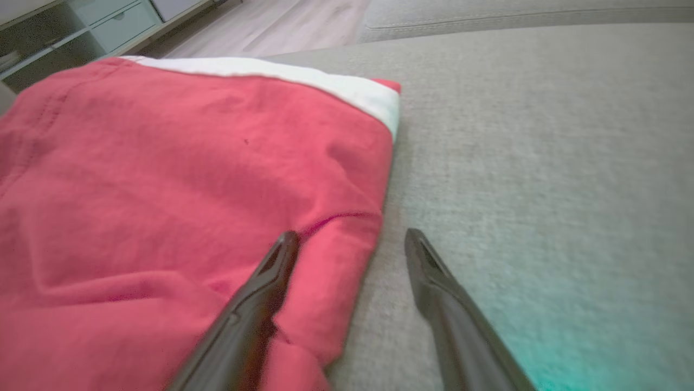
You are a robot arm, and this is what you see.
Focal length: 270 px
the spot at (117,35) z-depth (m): 1.5
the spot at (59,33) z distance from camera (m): 1.3
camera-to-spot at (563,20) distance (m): 0.3
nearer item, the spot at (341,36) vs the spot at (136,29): spot at (341,36)
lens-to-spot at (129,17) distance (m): 1.5
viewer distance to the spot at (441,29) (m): 0.3
